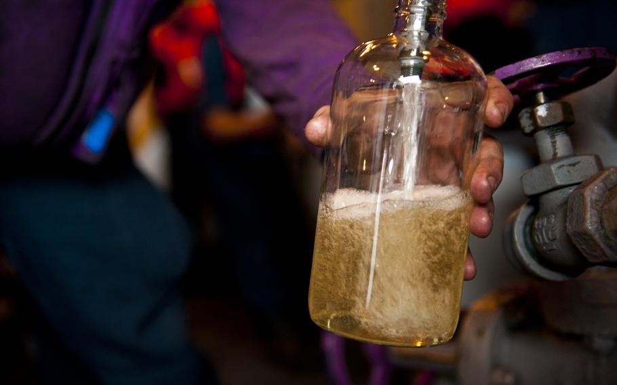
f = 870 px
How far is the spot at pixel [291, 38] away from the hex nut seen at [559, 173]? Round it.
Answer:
0.27 meters
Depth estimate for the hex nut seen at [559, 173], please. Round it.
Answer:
0.49 meters
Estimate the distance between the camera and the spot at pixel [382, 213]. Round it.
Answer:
0.46 meters
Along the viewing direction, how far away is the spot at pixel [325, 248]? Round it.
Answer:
0.49 meters
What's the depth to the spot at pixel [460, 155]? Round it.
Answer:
0.51 meters
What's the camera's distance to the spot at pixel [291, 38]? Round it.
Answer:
0.68 meters
